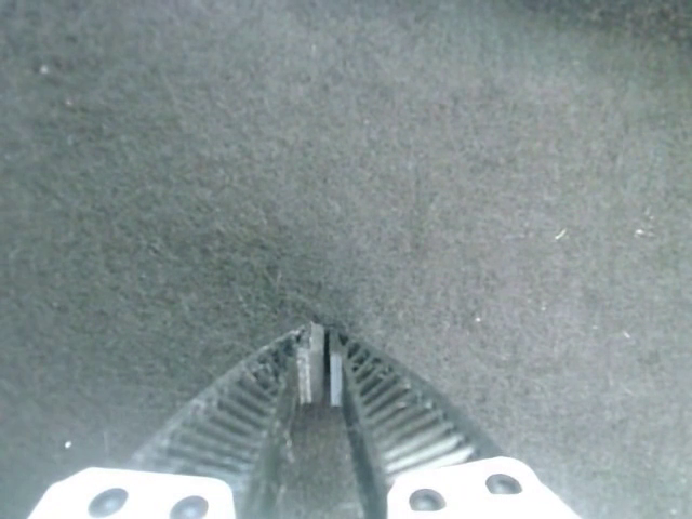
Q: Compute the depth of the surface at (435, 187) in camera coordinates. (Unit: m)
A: 0.133
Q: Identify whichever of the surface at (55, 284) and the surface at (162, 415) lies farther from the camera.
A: surface at (162, 415)
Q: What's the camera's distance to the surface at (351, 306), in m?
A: 0.138
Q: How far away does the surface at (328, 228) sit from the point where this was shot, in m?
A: 0.135
